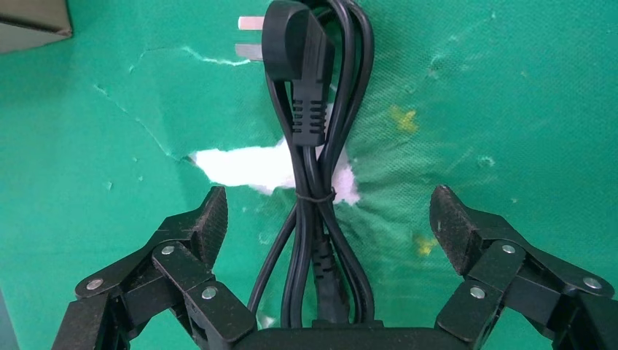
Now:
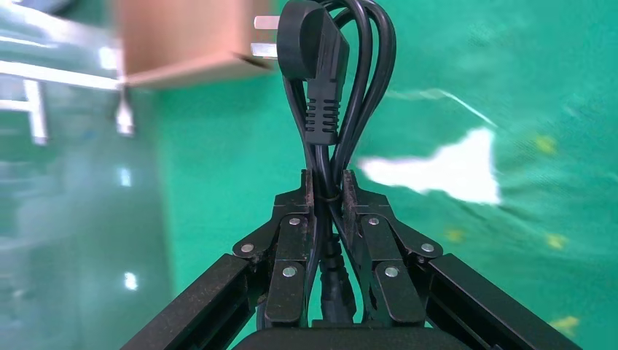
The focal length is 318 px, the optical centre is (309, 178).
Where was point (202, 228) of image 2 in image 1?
[24, 256]
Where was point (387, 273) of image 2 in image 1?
on the gripper
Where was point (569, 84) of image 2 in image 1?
[426, 37]
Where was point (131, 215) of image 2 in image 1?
out of view
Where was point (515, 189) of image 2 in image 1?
[377, 183]
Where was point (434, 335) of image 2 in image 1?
on the gripper
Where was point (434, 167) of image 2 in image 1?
[280, 158]
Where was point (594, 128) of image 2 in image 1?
[458, 97]
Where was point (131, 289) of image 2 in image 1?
out of view
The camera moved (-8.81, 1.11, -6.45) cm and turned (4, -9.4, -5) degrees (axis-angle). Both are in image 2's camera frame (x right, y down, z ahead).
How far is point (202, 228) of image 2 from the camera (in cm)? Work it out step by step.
In image 1: (24, 256)
Lens distortion: small
Corrected for the turn = (24, 256) rotated by (-4, 9.4, 5) degrees = (97, 248)
Parallax in x = 97 - 202 = -105 px
Pixels from centre = 97 - 309 = -212 px
Depth = (focal length · move right - pixels from centre · move ahead) / parallax = (318 · (-8.81) - (-212) · (-6.45)) / (-105) = (-2801.58 - 1367.4) / (-105) = -4168.98 / (-105) = 39.7 cm
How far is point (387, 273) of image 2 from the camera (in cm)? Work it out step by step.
In image 1: it moves with the camera, so can't triangulate
Depth by eye ≈ 9.4 cm
